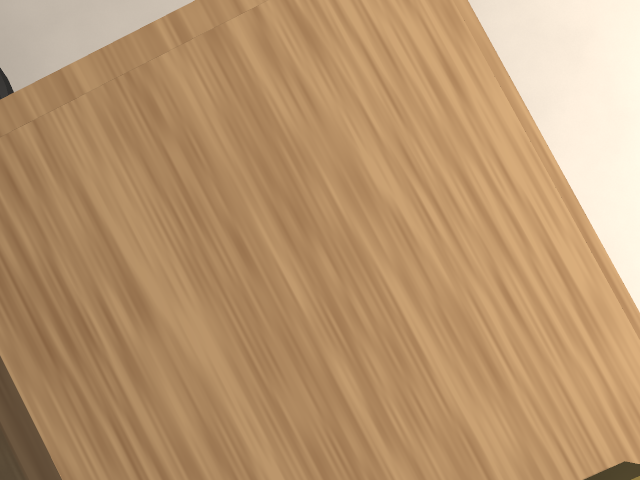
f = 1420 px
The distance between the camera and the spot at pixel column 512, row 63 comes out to 89.2 cm.
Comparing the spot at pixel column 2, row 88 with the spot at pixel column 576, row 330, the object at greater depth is the spot at pixel column 2, row 88.
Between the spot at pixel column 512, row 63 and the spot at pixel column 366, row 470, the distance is 52.2 cm.
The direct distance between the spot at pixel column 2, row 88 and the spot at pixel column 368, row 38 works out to 47.7 cm.
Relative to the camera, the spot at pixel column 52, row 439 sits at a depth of 41.4 cm.
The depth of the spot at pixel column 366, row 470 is 41.4 cm.
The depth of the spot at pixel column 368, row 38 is 42.8 cm.
